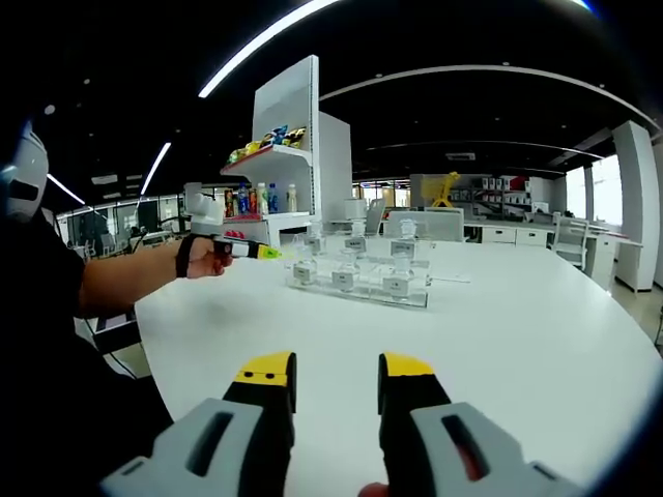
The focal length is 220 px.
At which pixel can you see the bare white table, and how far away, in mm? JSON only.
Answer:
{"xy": [497, 342], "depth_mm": 231}

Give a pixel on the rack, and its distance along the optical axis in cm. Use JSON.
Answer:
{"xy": [357, 278], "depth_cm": 43.7}

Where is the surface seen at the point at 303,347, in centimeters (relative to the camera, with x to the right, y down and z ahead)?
(-5.1, 13.6, 27.7)

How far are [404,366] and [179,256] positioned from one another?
0.383 meters

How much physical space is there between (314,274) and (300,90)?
4.440 ft

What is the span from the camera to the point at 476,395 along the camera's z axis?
0.155 meters

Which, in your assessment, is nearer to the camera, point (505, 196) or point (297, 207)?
point (297, 207)

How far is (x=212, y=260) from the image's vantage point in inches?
14.76

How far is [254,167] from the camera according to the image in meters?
1.299

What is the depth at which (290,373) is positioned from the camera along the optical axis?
0.086m

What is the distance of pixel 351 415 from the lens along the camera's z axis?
161mm

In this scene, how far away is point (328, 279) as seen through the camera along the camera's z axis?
0.468 metres

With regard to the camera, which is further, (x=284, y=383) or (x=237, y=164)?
(x=237, y=164)

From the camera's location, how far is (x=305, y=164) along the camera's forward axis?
48.77 inches

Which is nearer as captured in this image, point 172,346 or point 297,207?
point 172,346

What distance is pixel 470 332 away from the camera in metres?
0.270

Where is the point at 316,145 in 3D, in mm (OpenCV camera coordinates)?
(-146, -648, 1249)

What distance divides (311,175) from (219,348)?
1.156 m

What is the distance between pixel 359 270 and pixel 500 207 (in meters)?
5.653
